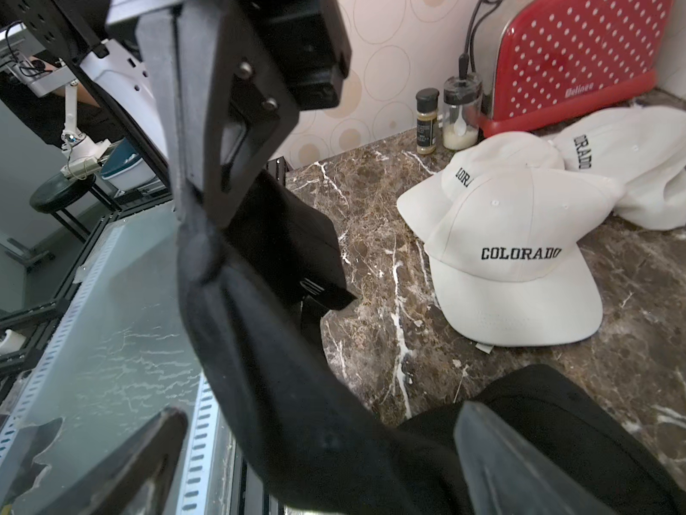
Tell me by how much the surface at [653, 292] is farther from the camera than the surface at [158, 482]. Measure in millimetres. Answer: about 272mm
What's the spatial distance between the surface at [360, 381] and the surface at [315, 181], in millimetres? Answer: about 421mm
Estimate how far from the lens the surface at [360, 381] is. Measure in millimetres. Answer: about 363mm
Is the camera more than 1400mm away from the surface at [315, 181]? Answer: nope
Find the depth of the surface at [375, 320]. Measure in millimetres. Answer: about 406mm
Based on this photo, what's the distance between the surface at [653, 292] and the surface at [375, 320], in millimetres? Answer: about 312mm
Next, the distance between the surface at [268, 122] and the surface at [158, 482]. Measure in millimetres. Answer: about 143mm
